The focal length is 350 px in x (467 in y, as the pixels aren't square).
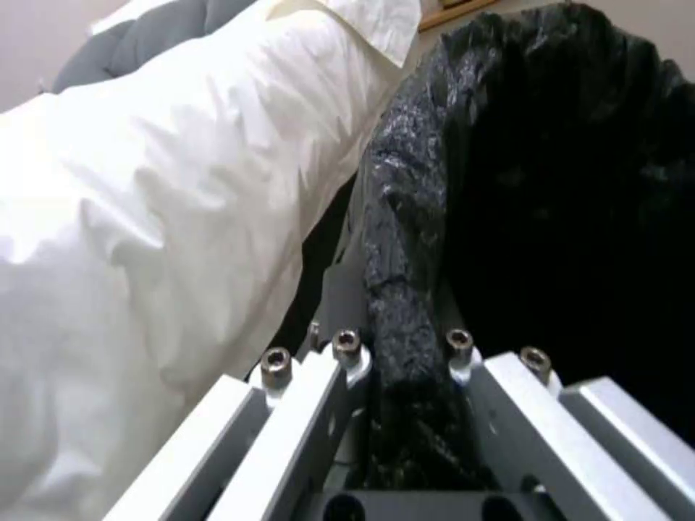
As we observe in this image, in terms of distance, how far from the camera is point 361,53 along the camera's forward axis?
753mm

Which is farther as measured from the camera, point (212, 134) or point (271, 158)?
point (271, 158)

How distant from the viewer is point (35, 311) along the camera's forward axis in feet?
0.78

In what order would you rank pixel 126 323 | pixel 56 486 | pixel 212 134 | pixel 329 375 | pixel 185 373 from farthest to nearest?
pixel 212 134 → pixel 185 373 → pixel 126 323 → pixel 56 486 → pixel 329 375

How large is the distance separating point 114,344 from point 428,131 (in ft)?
0.88

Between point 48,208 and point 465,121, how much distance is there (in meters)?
0.29

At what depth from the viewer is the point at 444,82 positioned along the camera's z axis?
140 millimetres

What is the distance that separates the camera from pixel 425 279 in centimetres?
10.5

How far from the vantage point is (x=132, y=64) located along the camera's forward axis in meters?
1.17

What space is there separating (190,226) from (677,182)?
0.35m

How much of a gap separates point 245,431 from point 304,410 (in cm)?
1.5

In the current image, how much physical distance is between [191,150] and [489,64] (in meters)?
0.30

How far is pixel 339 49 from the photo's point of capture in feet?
2.27

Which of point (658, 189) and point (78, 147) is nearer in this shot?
point (658, 189)

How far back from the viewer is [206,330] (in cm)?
34.4

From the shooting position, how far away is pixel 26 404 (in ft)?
0.76

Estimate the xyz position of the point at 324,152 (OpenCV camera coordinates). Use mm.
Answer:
(-33, -126, 559)

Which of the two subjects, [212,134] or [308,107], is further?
[308,107]

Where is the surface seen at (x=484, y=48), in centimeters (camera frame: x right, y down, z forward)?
(5.8, -6.6, 14.8)

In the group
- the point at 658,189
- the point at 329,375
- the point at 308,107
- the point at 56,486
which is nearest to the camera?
the point at 329,375

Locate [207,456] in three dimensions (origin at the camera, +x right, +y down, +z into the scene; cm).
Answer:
(-2.6, 2.8, 6.7)

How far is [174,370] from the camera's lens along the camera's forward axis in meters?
0.32

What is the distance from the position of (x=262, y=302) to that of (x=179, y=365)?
11.0 centimetres
